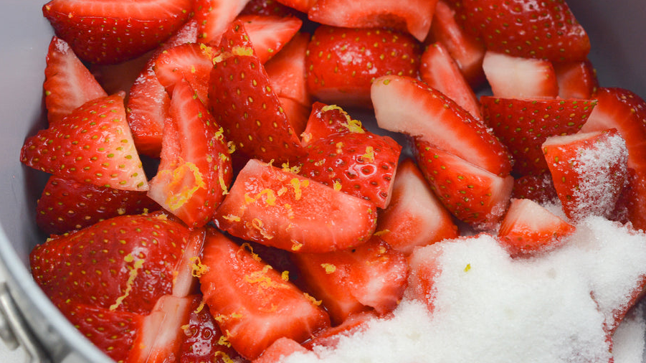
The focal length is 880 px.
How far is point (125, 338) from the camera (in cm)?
18.0
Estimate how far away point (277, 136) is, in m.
0.200
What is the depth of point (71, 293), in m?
0.182
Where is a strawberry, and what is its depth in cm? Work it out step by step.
Pixel: (292, 211)
Opposite edges: (224, 200), (373, 226)
Apparent size = √((373 − 224)² + (226 − 200)²) = 151 px
True size ≈ 3.4 cm
Depth = focal length × true size ÷ apparent size = 880 × 3.4 ÷ 151 = 19.8 cm
